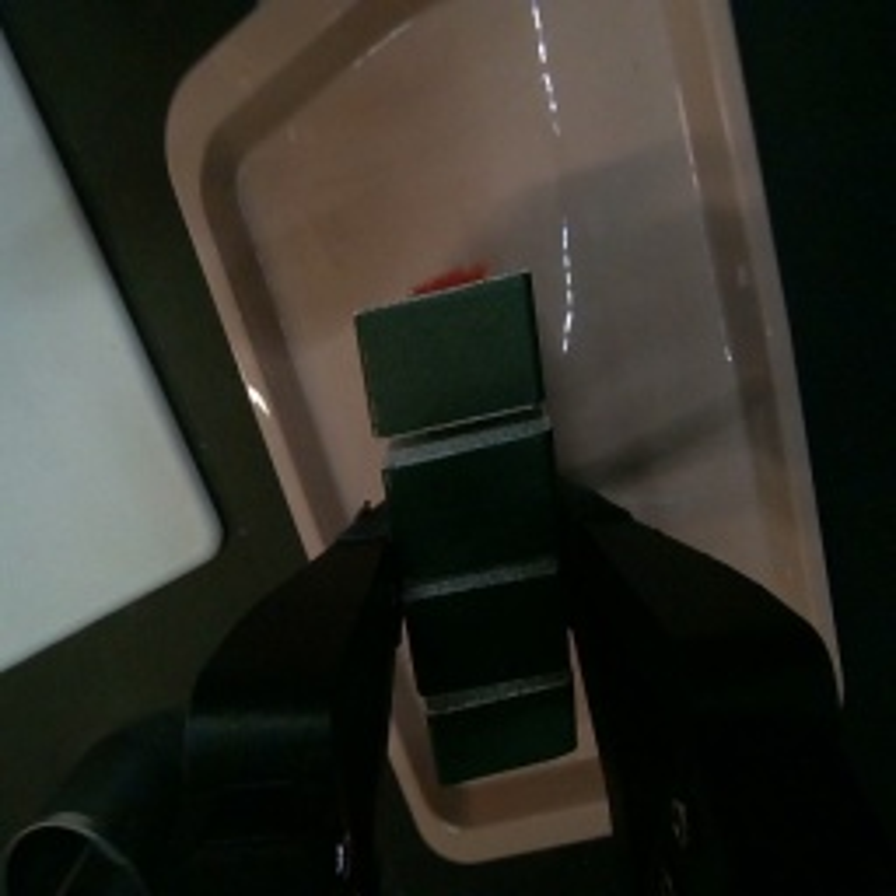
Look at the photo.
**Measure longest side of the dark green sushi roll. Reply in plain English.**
I make the dark green sushi roll about 3.5 centimeters.

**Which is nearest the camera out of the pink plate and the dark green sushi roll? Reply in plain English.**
The dark green sushi roll, I think.

